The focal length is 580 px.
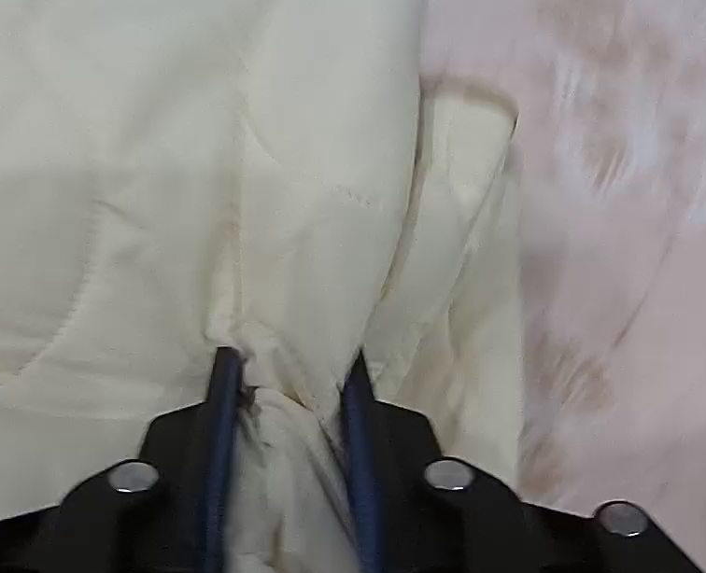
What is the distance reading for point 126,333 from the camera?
12.0 centimetres

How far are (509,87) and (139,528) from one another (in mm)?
275

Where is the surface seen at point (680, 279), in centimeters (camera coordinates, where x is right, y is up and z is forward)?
(15.4, 0.0, 24.1)

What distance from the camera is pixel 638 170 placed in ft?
0.87

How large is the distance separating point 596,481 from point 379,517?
162 millimetres

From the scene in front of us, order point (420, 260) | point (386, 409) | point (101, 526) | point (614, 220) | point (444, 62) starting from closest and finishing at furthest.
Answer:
point (101, 526)
point (386, 409)
point (420, 260)
point (614, 220)
point (444, 62)

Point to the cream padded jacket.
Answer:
(117, 195)

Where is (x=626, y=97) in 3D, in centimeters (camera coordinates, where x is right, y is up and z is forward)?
(15.6, 10.1, 28.7)

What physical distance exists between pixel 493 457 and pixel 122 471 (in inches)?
3.56

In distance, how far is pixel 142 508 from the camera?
0.07 m

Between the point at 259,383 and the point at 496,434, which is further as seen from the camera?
the point at 496,434

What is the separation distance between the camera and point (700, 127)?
0.930 feet

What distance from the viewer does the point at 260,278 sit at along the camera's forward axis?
121mm

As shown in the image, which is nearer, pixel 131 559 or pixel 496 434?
pixel 131 559

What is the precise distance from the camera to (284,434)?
10.6 cm

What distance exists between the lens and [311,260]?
0.12 m

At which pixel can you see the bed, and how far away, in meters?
[705, 83], 0.300 meters

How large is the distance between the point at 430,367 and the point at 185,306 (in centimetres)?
6.1

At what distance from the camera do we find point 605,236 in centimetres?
24.9
